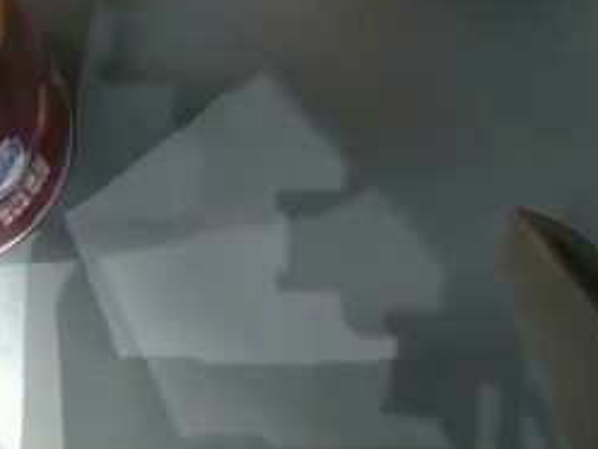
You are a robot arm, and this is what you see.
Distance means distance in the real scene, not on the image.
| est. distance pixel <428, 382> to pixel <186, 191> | 0.076 m |
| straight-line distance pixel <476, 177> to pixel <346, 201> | 0.035 m |
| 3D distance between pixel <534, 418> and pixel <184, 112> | 0.116 m |
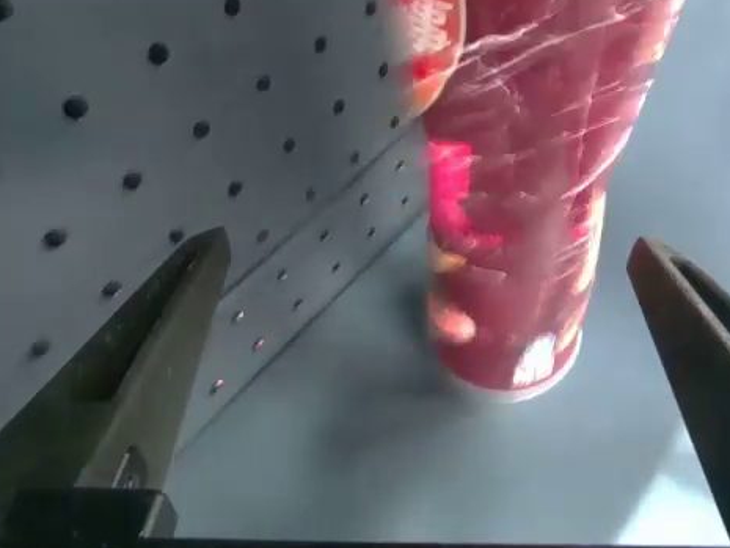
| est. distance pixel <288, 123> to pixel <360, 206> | 0.064 m |
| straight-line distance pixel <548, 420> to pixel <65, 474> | 0.177 m |
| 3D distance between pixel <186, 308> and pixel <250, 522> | 0.127 m |
